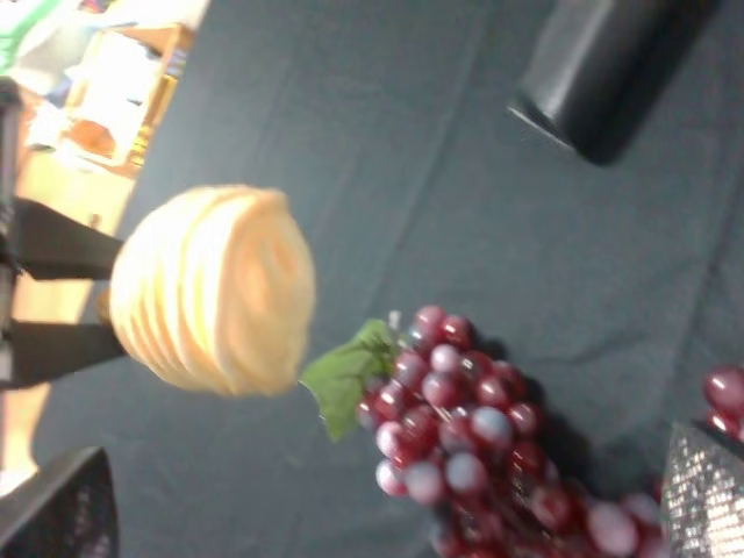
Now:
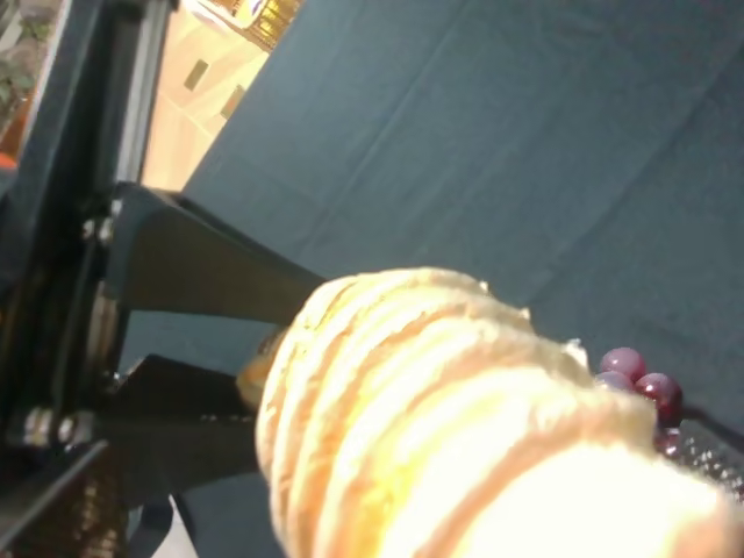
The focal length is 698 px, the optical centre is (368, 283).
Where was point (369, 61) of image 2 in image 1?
[217, 155]
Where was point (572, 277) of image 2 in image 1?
[392, 271]
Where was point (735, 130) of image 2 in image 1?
[477, 135]
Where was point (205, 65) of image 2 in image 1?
[100, 217]
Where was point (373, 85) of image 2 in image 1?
[224, 173]
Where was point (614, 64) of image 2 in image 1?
[392, 111]
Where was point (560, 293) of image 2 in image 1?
[386, 286]
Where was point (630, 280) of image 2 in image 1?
[430, 260]
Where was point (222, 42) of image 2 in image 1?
[113, 192]
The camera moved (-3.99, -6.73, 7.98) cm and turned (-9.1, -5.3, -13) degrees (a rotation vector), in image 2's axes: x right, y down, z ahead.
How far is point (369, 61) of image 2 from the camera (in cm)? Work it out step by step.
Match in image 1: (217, 155)
Lens distortion: small
Corrected for the turn = (217, 155) rotated by (9.1, 5.3, 13) degrees = (324, 15)
Disparity in y = 15 - 61 = -46 px
Pixels from centre = 15 - 283 = -268 px
Depth = (focal length * move down - pixels from centre * move ahead) / disparity = (698 * (-6.73) - (-268) * 7.98) / (-46) = (-4697.54 - (-2138.64)) / (-46) = -2558.9 / (-46) = 55.6 cm
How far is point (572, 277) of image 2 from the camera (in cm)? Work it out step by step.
Match in image 1: (392, 271)
Lens distortion: small
Corrected for the turn = (392, 271) rotated by (9.1, 5.3, 13) degrees = (472, 173)
Disparity in y = 173 - 277 = -104 px
Pixels from centre = 173 - 283 = -110 px
Depth = (focal length * move down - pixels from centre * move ahead) / disparity = (698 * (-6.73) - (-110) * 7.98) / (-104) = (-4697.54 - (-877.8)) / (-104) = -3819.74 / (-104) = 36.7 cm
